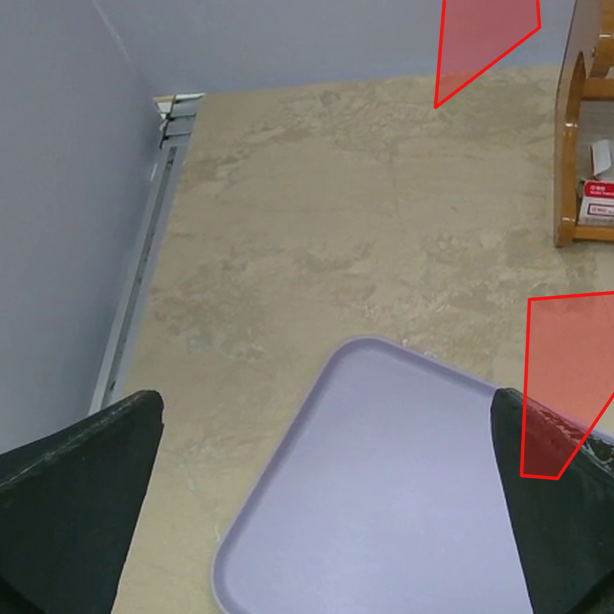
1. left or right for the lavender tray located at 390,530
right
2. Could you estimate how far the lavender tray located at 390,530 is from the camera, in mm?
approx. 371 millimeters
